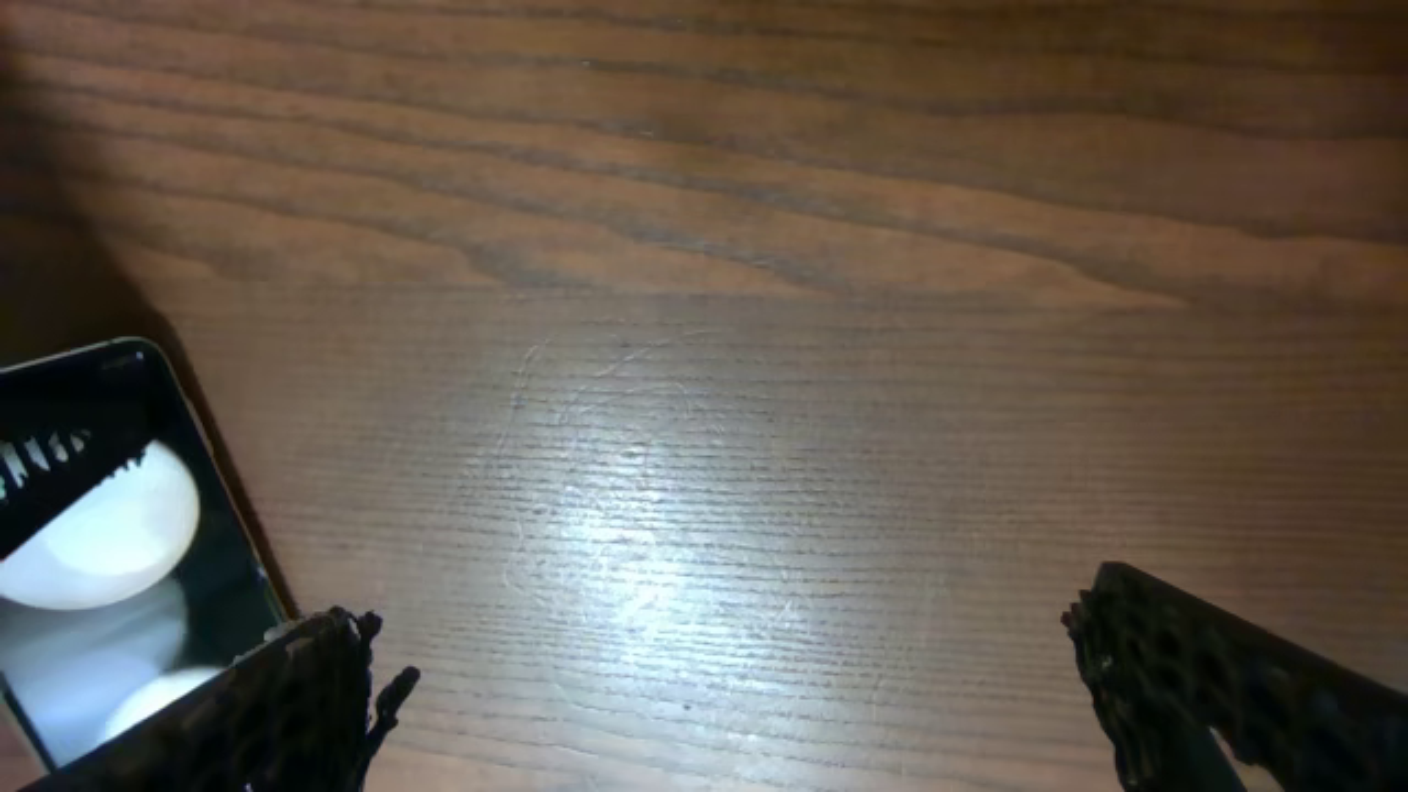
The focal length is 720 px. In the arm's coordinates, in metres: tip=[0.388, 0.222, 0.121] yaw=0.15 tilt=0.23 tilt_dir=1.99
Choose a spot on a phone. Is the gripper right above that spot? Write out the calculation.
Phone: pixel (139, 592)
Where the gripper would land: (725, 422)
Error right in the picture ≈ -0.191 m
Error up in the picture ≈ -0.059 m
Picture right, in the arm's axes = (cos(yaw), sin(yaw)) = (cos(0.15), sin(0.15)) = (0.989, 0.149)
Picture up, in the arm's axes = (-sin(yaw), cos(yaw)) = (-0.149, 0.989)
Move = error right * picture right + error up * picture up = -0.191 * (0.989, 0.149) + (-0.059) * (-0.149, 0.989) = (-0.180, -0.087) m
New position = tip + move = (0.388, 0.222) + (-0.180, -0.087) = (0.208, 0.135) m
Distance to move = sqrt((-0.180)^2 + (-0.087)^2) = 0.200 m
Lined up (within 0.02 m)? 0.200 >= 0.02, so no
